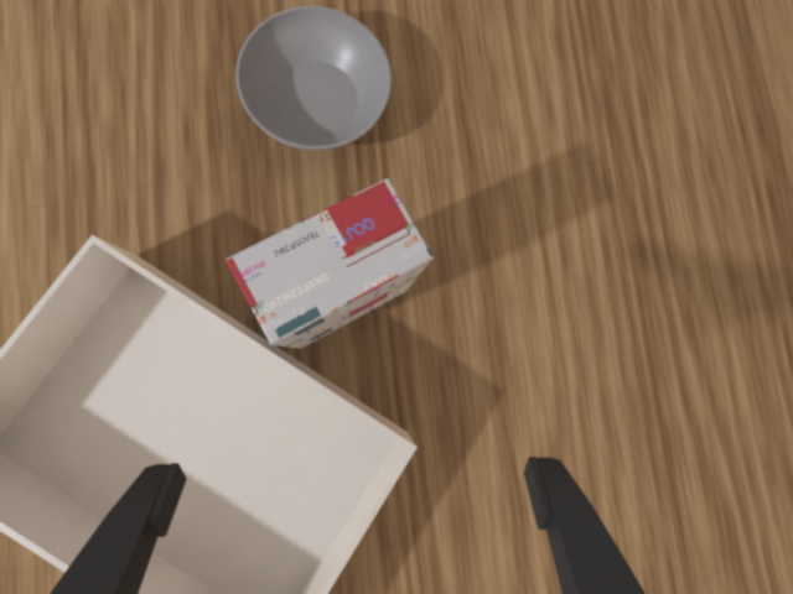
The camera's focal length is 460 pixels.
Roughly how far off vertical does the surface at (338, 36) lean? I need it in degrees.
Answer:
39
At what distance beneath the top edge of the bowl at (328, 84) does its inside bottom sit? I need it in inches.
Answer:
1.0
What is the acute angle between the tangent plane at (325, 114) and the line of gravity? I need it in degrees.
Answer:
90
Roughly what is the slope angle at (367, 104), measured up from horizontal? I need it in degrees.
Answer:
42
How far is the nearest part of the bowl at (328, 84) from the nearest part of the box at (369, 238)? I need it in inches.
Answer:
2.3
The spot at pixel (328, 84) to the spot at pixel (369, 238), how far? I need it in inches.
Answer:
7.0
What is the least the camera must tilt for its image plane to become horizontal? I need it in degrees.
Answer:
9
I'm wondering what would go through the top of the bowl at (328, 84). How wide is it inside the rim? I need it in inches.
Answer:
3.8
